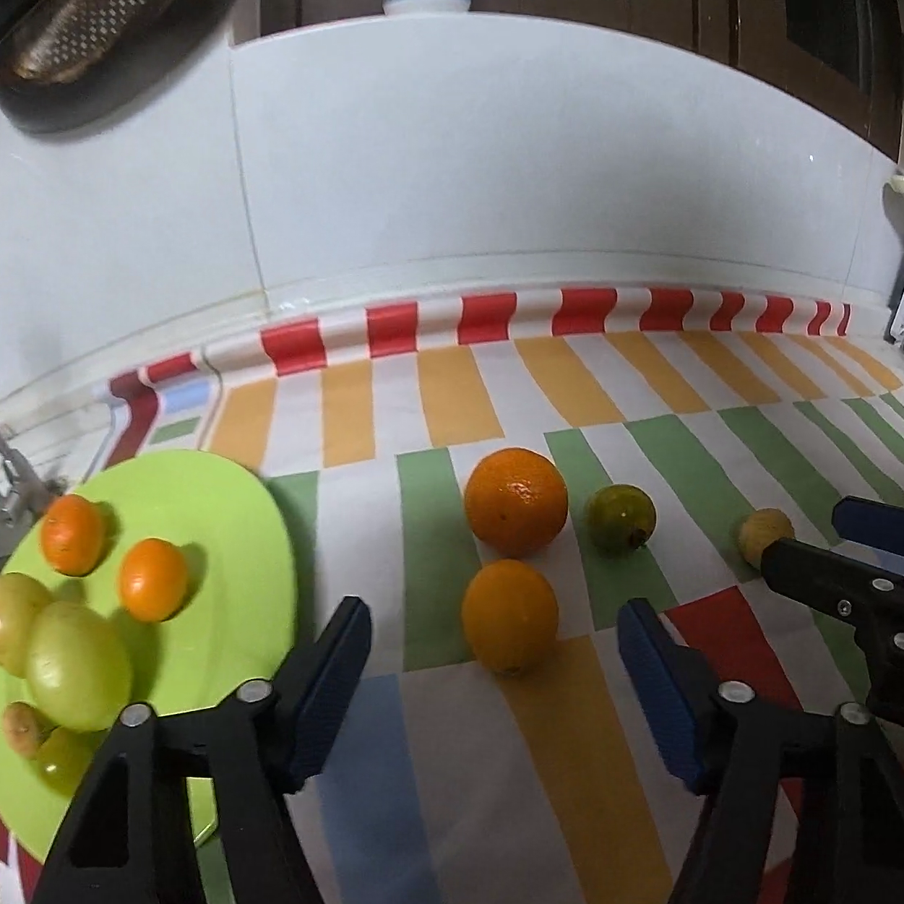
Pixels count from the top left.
Measured in real life, the narrower of the green fruit near (620,517) and the big orange near (515,501) is the green fruit.
To get the big orange near (515,501) to the position of the green plate near (239,519), move it in camera terms 0.119 m left, 0.009 m down and 0.011 m forward.
Given the location of the green plate near (239,519), the move that brings the green fruit near (620,517) there in camera terms is 0.160 m left, 0.002 m down and 0.003 m forward.
